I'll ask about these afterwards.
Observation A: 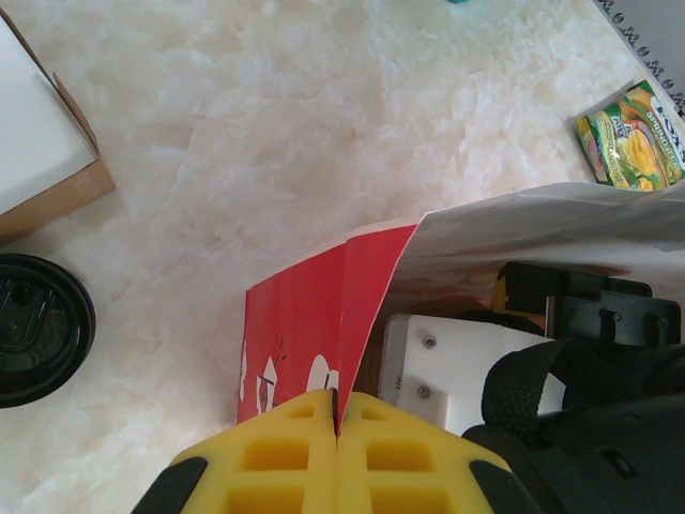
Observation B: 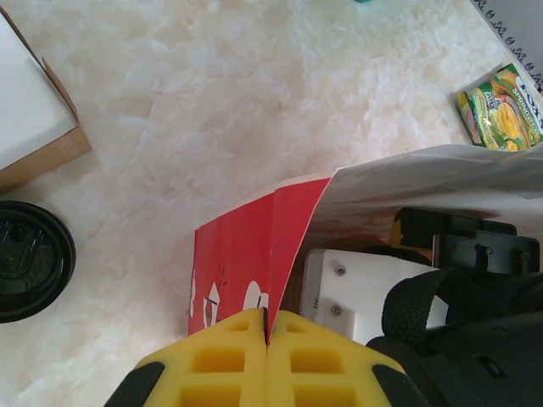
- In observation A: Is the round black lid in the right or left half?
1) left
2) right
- 1) left
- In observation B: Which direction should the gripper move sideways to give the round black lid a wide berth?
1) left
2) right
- 2) right
